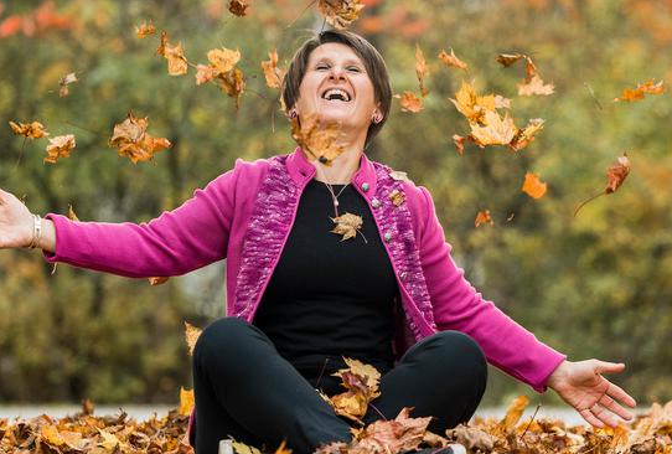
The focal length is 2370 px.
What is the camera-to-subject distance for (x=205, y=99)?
648 inches

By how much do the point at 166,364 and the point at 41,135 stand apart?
1221cm

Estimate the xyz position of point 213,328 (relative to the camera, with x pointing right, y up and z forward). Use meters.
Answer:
(-0.27, -0.22, 5.22)

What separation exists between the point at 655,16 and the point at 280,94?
45.4 feet

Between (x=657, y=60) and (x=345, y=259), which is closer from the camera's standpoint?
(x=345, y=259)

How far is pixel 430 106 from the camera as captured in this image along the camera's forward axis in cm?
1652

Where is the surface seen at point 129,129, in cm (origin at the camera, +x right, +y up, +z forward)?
(-57, 27, 649)

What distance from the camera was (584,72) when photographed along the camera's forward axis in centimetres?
1864

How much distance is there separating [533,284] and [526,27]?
94.7 inches

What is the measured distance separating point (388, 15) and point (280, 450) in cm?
1348

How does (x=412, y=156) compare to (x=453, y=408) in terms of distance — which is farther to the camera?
(x=412, y=156)

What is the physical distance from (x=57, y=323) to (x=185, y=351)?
3.39 feet

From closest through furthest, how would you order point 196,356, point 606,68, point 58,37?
point 196,356, point 58,37, point 606,68

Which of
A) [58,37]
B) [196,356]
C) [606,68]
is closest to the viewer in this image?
[196,356]

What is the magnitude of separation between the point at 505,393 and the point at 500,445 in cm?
1221

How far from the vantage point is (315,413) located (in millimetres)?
5103

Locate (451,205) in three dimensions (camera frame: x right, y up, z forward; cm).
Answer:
(86, 16, 1748)

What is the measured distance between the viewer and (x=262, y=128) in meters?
16.4

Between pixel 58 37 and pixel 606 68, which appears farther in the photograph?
pixel 606 68

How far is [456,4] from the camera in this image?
1776 cm

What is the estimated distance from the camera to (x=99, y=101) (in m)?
16.0

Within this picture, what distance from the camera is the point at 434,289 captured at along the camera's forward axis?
6.22 m

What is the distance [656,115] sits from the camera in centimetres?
2021
